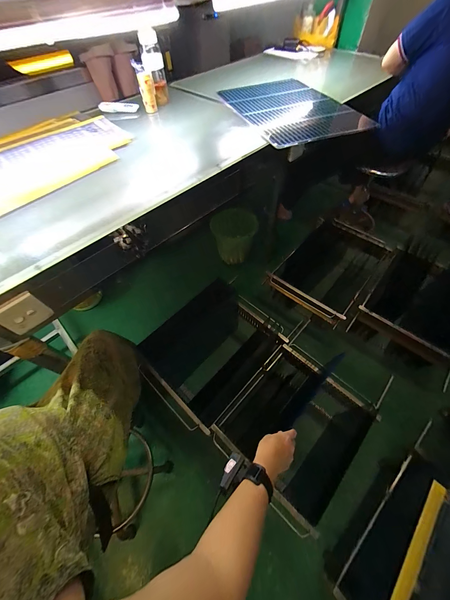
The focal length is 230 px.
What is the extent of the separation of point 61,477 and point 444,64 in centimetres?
161.7

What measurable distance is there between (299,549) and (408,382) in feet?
2.467

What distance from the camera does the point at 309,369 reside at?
903 millimetres

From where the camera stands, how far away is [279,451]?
1.610 feet

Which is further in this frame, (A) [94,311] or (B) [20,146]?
(A) [94,311]

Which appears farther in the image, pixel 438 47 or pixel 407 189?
pixel 407 189

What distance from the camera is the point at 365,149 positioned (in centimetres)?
114.9

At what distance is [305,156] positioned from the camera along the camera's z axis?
1.186 metres

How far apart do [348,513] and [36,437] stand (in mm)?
1029

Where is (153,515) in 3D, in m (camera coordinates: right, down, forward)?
(-0.258, 0.778, 0.839)

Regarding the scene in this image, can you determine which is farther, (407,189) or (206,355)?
(407,189)

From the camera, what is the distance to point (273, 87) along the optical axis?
0.994 m

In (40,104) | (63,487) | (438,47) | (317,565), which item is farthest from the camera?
(40,104)

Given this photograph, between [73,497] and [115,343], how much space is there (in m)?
0.457

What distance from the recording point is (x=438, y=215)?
54.10 inches

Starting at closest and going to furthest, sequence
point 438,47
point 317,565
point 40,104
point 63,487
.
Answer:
1. point 63,487
2. point 317,565
3. point 438,47
4. point 40,104

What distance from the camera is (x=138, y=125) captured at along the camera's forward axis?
895 millimetres

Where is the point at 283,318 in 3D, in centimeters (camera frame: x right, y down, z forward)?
(30.9, 9.7, 122.5)

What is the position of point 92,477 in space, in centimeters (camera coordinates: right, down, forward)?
(-21.8, 29.3, 38.4)

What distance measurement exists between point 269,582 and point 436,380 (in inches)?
36.68

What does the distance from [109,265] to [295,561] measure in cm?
112.5

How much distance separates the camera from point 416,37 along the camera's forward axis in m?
0.845

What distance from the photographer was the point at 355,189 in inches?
54.63
